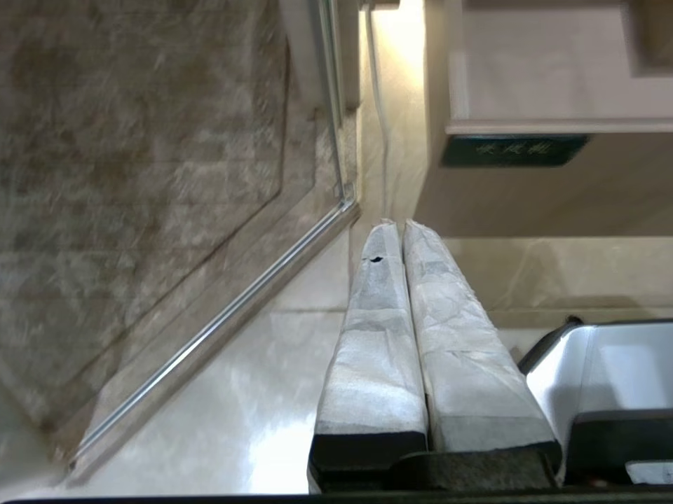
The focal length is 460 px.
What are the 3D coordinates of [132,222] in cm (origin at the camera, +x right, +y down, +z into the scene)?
(-31.8, -4.6, 72.3)

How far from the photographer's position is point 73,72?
0.811 meters

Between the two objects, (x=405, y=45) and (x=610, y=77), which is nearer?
(x=610, y=77)

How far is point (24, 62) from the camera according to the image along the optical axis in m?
0.821

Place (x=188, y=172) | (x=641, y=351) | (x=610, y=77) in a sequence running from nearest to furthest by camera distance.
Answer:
(x=641, y=351) < (x=610, y=77) < (x=188, y=172)

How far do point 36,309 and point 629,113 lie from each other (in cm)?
84.0

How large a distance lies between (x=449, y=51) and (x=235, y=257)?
436mm

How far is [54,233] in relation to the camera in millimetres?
723

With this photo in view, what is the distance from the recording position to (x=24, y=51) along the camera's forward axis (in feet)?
2.717

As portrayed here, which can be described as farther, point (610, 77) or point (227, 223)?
point (227, 223)

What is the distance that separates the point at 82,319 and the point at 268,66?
50.7 centimetres

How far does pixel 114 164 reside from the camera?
754 mm

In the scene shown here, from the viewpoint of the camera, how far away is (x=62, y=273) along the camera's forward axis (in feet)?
2.314

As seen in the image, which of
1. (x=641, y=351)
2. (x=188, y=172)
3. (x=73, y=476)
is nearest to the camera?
(x=641, y=351)

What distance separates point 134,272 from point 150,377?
16.1cm

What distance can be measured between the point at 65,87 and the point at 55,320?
0.403 m

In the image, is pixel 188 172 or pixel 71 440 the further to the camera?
pixel 188 172

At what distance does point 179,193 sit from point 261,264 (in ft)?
0.598

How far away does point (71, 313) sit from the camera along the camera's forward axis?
68.9 centimetres

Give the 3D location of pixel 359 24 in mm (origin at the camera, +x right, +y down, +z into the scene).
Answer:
(29, -284, 568)

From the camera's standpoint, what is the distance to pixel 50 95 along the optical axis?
799 mm

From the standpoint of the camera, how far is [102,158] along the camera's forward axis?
0.758 meters

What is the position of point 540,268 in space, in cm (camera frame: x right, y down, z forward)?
(31.9, 2.6, 69.7)
